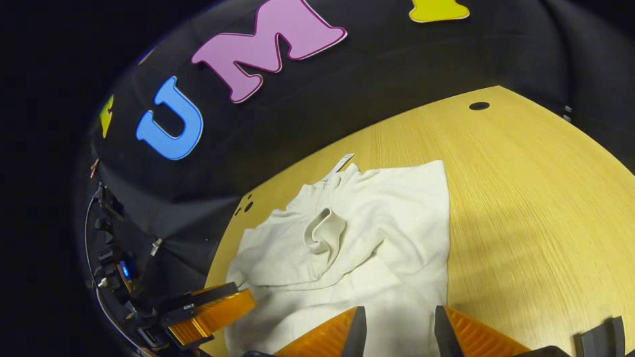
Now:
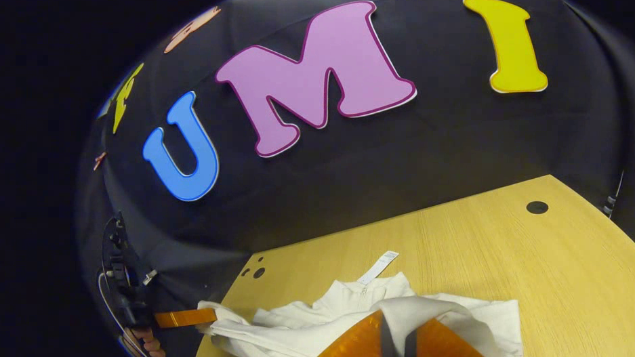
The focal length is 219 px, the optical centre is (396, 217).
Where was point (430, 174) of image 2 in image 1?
[375, 91]
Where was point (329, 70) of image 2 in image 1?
[277, 34]
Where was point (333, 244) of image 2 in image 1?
[306, 166]
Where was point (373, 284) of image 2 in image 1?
[332, 177]
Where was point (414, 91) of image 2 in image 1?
[345, 33]
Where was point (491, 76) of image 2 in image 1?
[410, 12]
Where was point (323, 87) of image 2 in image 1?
[274, 45]
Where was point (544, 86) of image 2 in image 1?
[466, 14]
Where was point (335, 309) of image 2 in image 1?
[301, 205]
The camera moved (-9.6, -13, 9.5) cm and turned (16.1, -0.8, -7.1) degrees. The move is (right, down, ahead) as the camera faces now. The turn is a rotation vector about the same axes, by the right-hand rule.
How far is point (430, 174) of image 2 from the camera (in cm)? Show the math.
Same point in image 1: (375, 91)
Lens distortion: too large to triangulate
Estimated depth: about 53.2 cm
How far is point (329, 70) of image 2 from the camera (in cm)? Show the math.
Same point in image 1: (277, 34)
Lens distortion: too large to triangulate
Estimated depth: about 30.7 cm
